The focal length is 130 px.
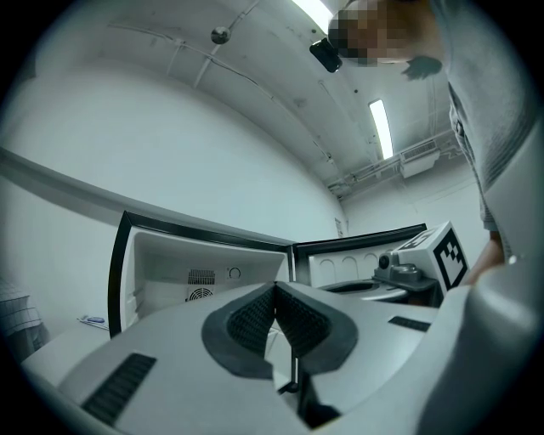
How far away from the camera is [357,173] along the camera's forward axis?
2.509m

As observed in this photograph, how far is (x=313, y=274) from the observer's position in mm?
316

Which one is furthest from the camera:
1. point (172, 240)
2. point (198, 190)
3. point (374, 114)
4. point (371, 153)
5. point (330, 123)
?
point (371, 153)

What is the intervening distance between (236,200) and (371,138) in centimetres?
266.0

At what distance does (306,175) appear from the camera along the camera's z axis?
2223mm

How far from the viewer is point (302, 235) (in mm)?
1539

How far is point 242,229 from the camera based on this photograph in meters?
1.007

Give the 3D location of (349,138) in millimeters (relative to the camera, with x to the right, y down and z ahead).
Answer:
(1413, -1449, 1918)

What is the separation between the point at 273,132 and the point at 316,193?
1.282 metres

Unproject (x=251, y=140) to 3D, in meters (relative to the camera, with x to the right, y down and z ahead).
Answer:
(-0.264, -0.955, 1.448)

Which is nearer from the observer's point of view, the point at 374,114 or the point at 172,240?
the point at 172,240

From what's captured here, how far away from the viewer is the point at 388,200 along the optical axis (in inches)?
92.90

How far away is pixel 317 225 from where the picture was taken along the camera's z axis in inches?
74.99

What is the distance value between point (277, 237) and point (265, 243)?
91.3cm

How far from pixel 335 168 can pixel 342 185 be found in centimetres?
70.5

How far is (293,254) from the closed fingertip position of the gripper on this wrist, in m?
0.264

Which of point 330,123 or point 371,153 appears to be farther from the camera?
point 371,153

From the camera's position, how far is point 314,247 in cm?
34.4

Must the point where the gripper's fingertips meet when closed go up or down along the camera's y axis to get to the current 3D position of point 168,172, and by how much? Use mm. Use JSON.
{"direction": "up", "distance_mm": 362}

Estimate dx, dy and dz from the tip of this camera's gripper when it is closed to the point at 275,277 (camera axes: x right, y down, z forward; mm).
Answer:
(3, 134, 267)

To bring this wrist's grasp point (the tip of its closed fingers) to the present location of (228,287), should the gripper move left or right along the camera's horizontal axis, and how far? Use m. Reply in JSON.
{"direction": "left", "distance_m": 0.170}

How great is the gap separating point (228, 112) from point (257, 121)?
455mm

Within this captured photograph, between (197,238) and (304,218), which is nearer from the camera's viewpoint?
(197,238)

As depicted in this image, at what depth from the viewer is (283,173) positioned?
5.543ft

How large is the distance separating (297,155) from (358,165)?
1.490 meters

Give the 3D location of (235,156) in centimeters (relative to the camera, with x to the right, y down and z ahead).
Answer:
(-37.3, -60.6, 118.8)

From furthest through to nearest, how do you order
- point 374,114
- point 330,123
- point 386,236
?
point 330,123
point 374,114
point 386,236
